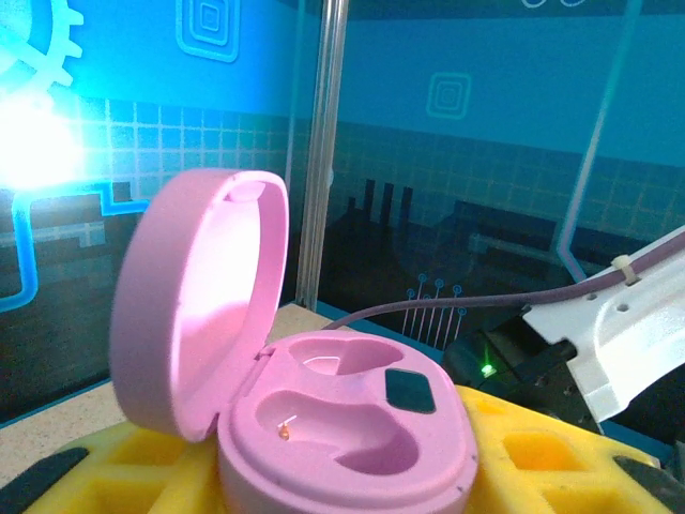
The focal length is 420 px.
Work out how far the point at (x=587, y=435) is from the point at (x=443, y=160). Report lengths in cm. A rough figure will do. 74 centimeters
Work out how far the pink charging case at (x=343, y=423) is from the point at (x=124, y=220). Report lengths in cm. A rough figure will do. 63 centimeters
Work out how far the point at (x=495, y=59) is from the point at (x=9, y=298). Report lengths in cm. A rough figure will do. 78 centimeters
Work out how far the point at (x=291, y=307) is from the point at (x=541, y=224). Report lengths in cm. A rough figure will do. 53 centimeters
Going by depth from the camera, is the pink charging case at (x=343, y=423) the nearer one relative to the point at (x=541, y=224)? yes
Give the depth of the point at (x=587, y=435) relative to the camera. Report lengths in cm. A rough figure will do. 7 centimeters
